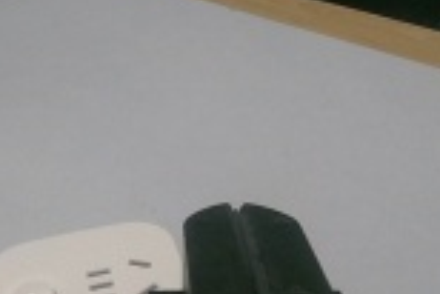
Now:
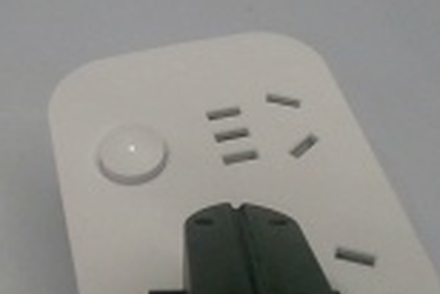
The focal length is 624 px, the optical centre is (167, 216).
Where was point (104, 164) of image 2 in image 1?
out of view
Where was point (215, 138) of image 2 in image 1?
[89, 288]
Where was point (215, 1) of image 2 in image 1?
[127, 204]
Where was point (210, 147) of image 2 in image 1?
out of view
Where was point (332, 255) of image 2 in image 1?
out of view
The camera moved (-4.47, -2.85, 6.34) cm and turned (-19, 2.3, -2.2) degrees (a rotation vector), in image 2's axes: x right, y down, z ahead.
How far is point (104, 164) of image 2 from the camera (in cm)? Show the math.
In image 1: out of view, so can't triangulate
Depth ≈ 13.4 cm
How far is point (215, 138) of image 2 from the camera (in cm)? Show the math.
In image 1: (89, 288)
Lens distortion: small
Without the rotation = (89, 288) rotated by (19, -2.3, 2.2) degrees = (63, 75)
Parallax in x = 63 − 215 = -152 px
Pixels from centre = 63 − 167 = -104 px
Depth = (focal length × move right − pixels from centre × move ahead) / parallax = (624 × (-4.47) − (-104) × 6.34) / (-152) = (-2789.28 − (-659.36)) / (-152) = -2129.92 / (-152) = 14.0 cm
